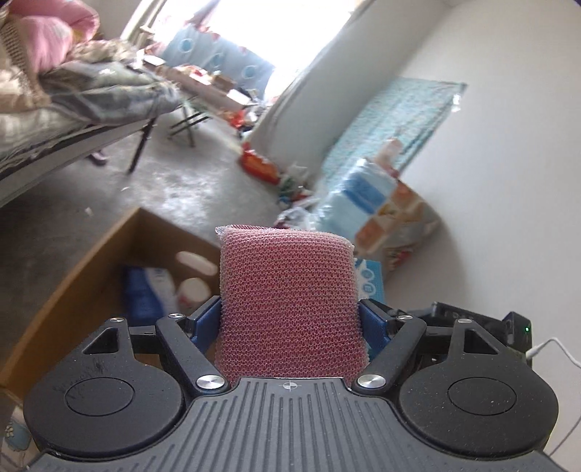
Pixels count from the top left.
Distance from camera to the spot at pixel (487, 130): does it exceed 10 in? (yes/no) yes
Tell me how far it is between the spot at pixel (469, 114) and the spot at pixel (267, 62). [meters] approx 3.002 m
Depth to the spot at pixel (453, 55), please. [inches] Looks like 49.6 in.
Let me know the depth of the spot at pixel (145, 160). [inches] Somewhere near 56.1 in.
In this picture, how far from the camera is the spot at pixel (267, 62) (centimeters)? Looks like 306.5 cm.
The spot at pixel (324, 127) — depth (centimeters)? 230.6 cm.
